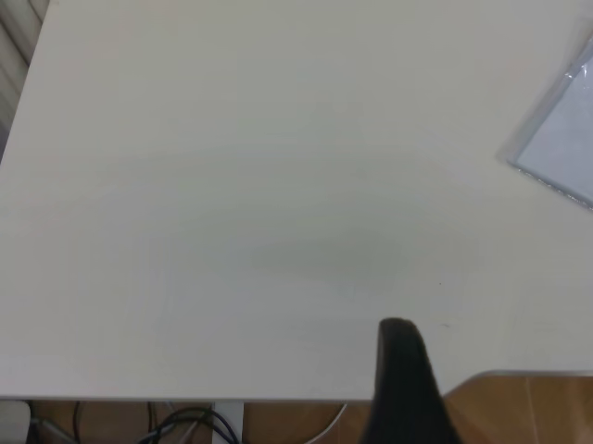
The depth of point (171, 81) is 572 mm.
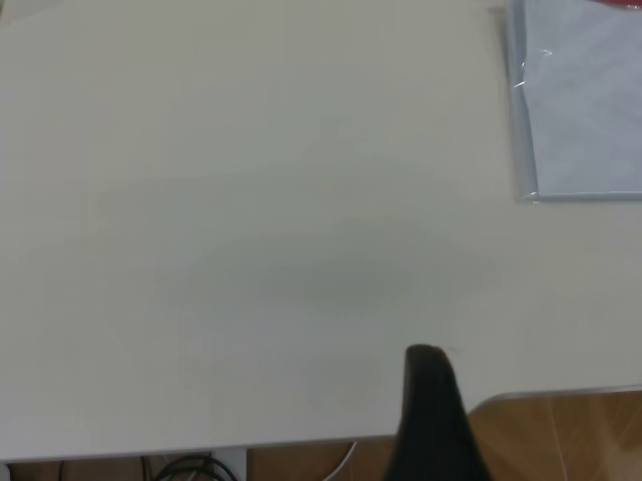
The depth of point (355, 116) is 557 mm.
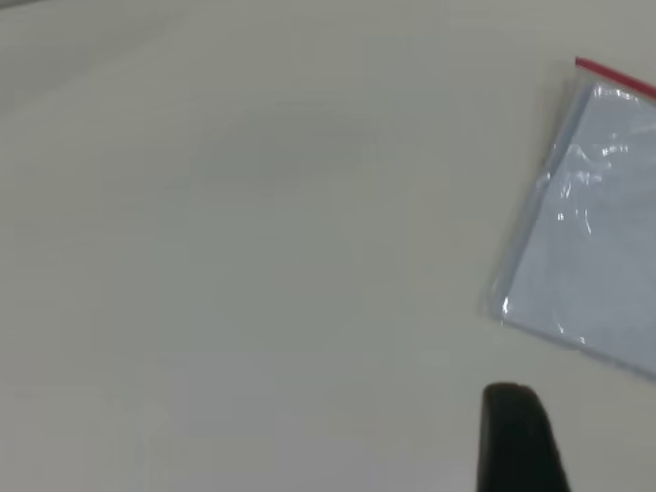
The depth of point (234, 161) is 686 mm.
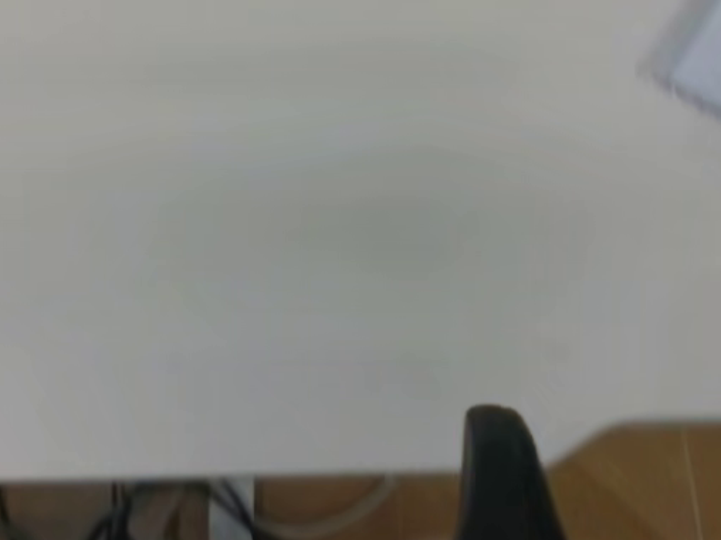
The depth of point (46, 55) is 509 mm.
